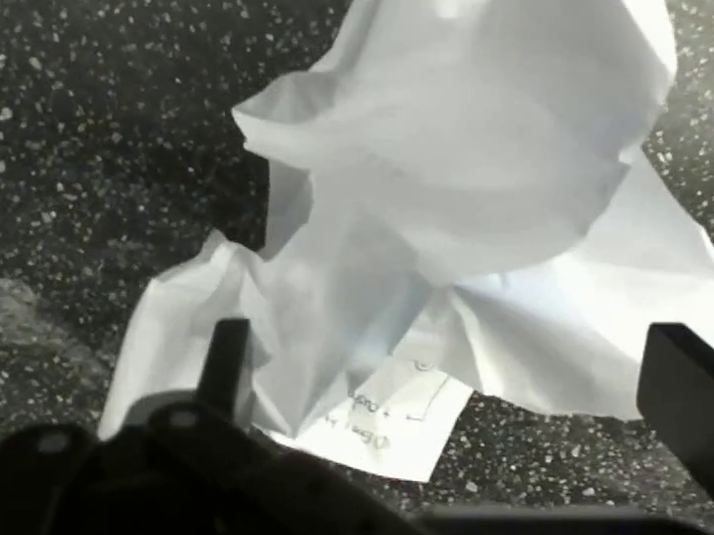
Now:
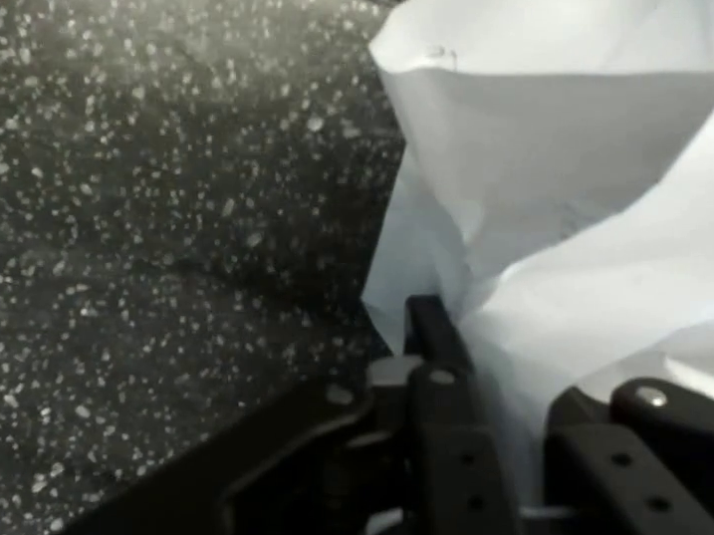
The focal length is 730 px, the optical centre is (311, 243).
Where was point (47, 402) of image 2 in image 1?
[4, 51]
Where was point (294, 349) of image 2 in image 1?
[231, 38]
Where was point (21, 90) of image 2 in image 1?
out of view
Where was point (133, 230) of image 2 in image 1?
out of view
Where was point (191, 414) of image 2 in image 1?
[133, 84]
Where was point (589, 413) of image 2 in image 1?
on the gripper
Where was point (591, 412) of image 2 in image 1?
on the gripper
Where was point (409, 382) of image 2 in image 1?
on the gripper
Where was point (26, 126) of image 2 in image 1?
out of view
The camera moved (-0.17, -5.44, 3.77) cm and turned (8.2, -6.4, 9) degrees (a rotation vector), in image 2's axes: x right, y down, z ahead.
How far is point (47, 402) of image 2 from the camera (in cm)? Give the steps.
In image 1: (4, 51)
Lens distortion: small
With the camera's turn undone = (4, 51) rotated by (-8.2, 6.4, -9) degrees = (85, 205)
Parallax in y = 205 - 402 = -197 px
Pixels from centre = 205 - 243 = -38 px
Depth = (focal length × move down - pixels from centre × move ahead) / parallax = (730 × (-5.44) - (-38) × 3.77) / (-197) = (-3971.2 - (-143.26)) / (-197) = -3827.94 / (-197) = 19.4 cm
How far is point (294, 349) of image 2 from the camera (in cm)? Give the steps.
In image 1: (231, 38)
Lens distortion: small
With the camera's turn undone = (231, 38) rotated by (-8.2, 6.4, -9) degrees = (292, 156)
Parallax in y = 156 - 349 = -193 px
Pixels from centre = 156 - 243 = -87 px
Depth = (focal length × move down - pixels from centre × move ahead) / parallax = (730 × (-5.44) - (-87) × 3.77) / (-193) = (-3971.2 - (-327.99)) / (-193) = -3643.21 / (-193) = 18.9 cm
